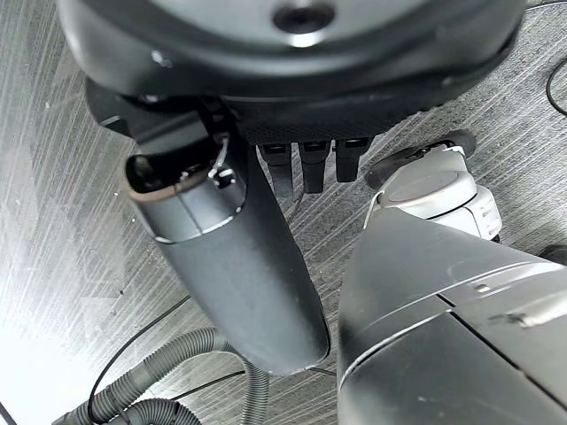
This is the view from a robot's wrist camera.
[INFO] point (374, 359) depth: 9.8 centimetres
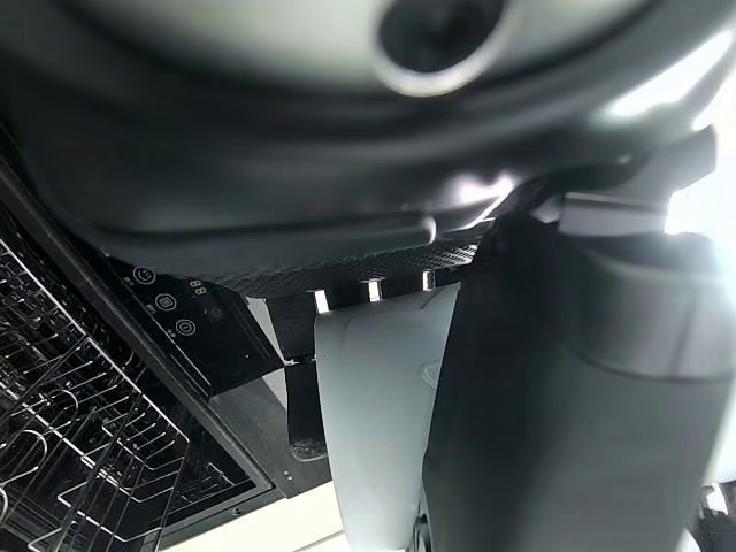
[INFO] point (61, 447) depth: 37.7 centimetres
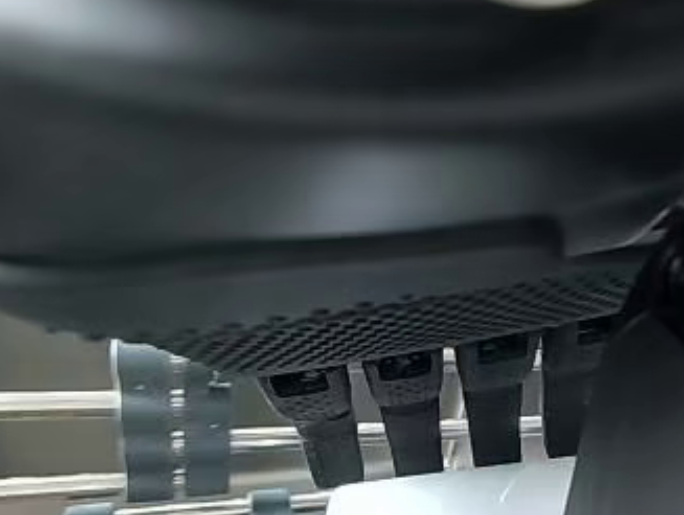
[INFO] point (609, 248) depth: 6.0 centimetres
